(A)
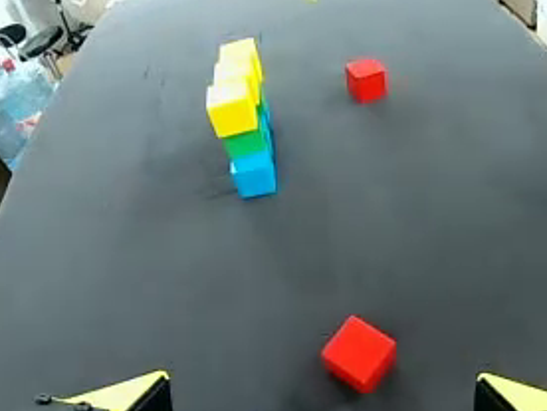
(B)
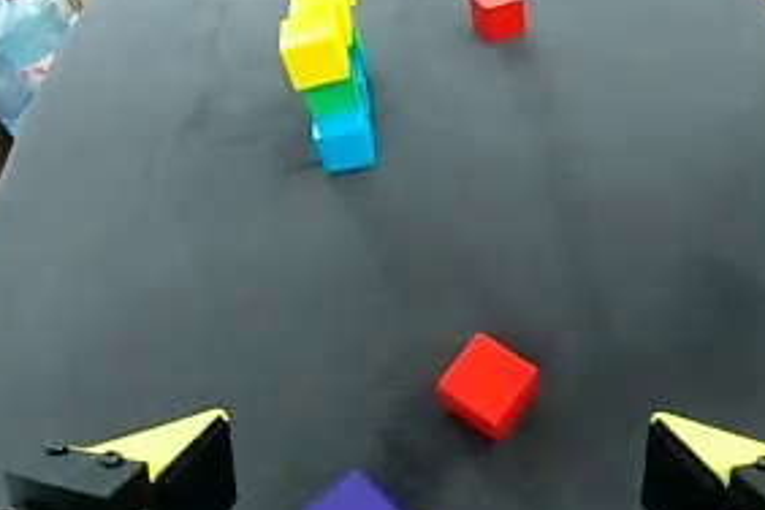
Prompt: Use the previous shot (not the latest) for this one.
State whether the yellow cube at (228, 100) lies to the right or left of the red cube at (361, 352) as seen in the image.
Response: left

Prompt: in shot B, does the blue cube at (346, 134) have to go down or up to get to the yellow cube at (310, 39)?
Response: up

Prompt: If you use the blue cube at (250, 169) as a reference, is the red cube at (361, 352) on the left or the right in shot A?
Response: right

